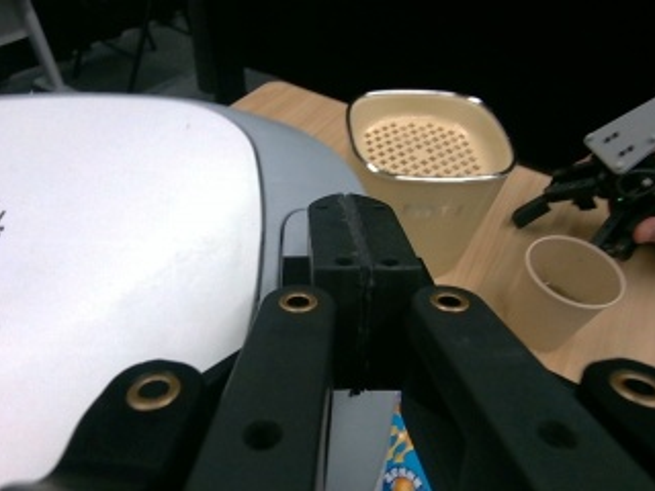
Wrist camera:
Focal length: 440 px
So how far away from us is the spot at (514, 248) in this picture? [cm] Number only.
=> 48.5
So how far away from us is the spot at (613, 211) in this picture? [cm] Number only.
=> 43.2
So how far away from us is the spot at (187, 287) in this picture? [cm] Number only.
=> 11.6
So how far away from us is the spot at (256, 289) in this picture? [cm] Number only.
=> 10.6
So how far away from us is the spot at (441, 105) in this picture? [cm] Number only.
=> 43.5
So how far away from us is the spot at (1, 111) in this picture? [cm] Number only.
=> 16.4
